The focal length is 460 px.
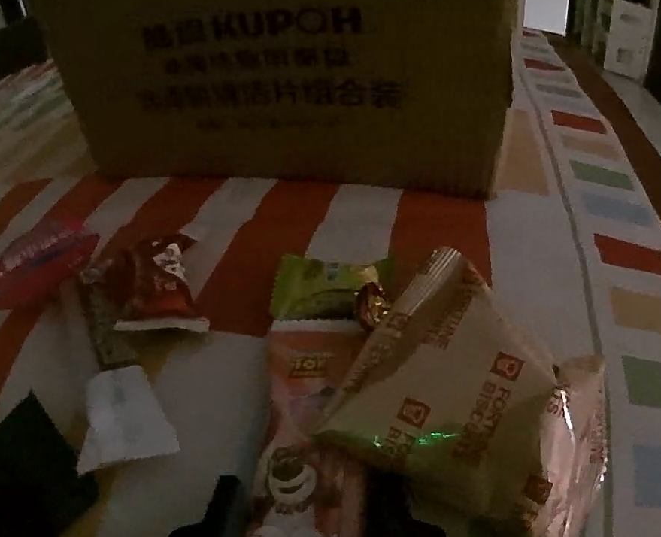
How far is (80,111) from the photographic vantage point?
0.769 ft

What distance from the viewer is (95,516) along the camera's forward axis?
11.6cm

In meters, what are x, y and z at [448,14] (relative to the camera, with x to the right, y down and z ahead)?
(0.046, -0.101, 0.158)

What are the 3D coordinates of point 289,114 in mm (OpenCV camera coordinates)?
(-18, -74, 212)

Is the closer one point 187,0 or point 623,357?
point 623,357

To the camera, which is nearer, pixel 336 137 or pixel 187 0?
pixel 187 0

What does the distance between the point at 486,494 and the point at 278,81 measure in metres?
0.183

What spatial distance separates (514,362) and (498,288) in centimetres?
7.8

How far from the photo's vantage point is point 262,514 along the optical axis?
0.106 m

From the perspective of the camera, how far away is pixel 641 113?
7.338ft

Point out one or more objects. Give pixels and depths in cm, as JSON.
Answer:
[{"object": "green packet", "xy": [320, 289], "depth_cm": 16.4}, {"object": "red wrapper", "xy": [156, 289], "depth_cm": 16.4}, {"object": "cardboard box", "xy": [290, 70], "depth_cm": 19.4}, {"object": "beige biscuit bag", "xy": [471, 416], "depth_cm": 10.0}]

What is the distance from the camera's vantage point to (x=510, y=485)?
0.302 ft

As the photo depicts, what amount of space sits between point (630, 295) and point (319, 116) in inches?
6.27

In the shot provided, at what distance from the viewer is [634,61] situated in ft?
8.558

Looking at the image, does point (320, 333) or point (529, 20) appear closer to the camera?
point (320, 333)

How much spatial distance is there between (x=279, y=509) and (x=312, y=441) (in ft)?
0.069

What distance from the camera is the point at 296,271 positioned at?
173 mm

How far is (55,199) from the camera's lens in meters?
0.265
